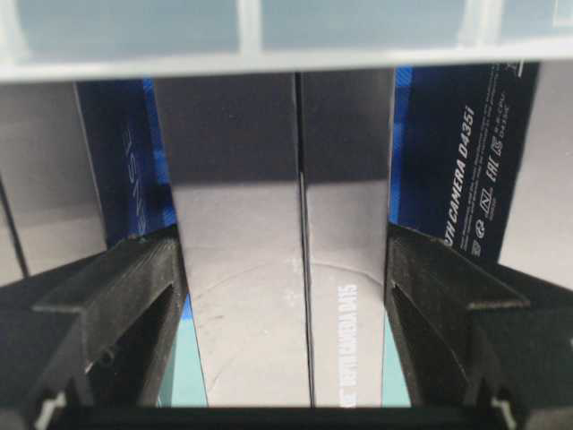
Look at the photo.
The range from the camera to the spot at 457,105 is eighteen centimetres.
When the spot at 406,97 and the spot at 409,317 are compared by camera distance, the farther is the spot at 406,97.
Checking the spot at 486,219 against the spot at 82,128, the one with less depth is the spot at 82,128.
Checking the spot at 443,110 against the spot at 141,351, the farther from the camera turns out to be the spot at 443,110.
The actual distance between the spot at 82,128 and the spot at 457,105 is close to eleven centimetres.
